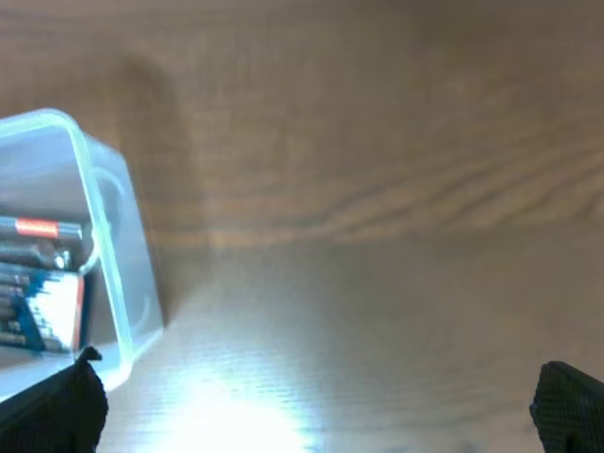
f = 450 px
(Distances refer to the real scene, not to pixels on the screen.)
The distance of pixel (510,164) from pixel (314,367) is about 0.239 m.
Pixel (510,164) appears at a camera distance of 0.375 m.
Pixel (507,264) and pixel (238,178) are 0.240 m apart.
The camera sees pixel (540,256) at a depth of 0.372 m.
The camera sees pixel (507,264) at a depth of 0.374 m.
